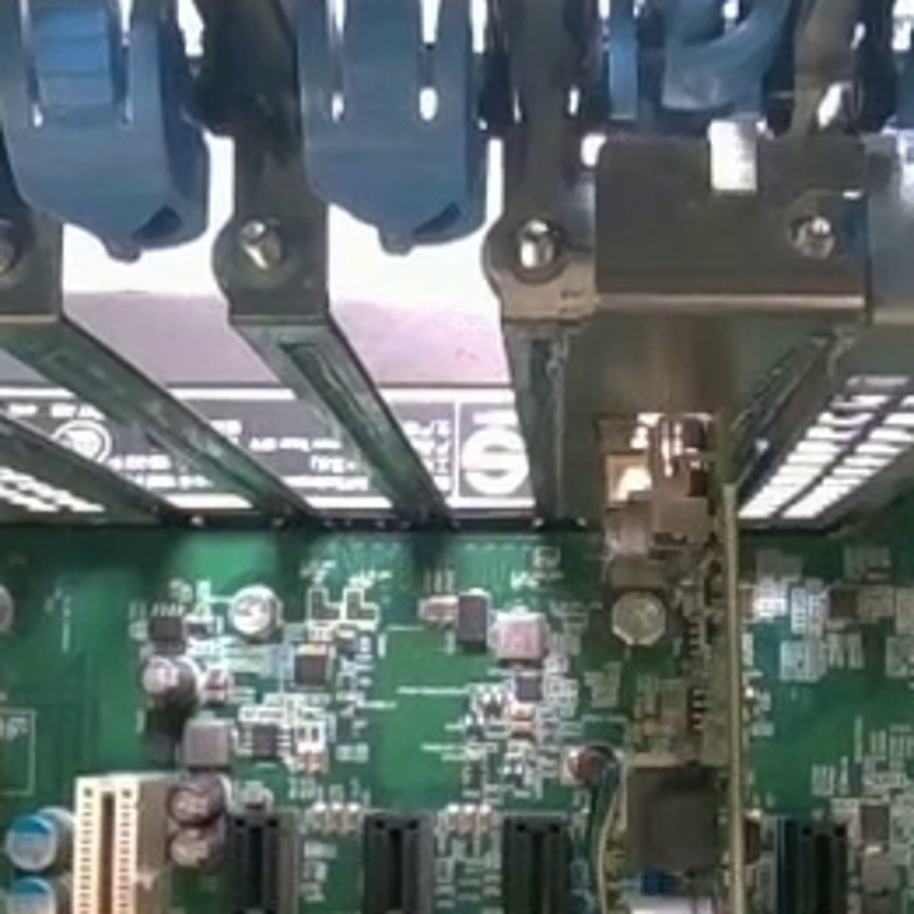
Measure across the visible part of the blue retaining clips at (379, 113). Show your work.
Physical span: about 1.1 cm
Edge pixels: (302, 120), (473, 105)
Apparent span = sqrt((473 - 302)^2 + (120 - 105)^2) = 172 px
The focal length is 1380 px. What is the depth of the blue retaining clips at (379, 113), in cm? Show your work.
Distance = focal length * physical span / apparent span = 1380 * 1.1 / 172 = 8.8 cm
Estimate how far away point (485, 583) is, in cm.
21.2
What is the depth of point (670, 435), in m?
0.140
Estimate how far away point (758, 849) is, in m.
0.206
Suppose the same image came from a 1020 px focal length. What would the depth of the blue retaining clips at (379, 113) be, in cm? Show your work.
Distance = focal length * physical span / apparent span = 1020 * 1.1 / 172 = 6.5 cm
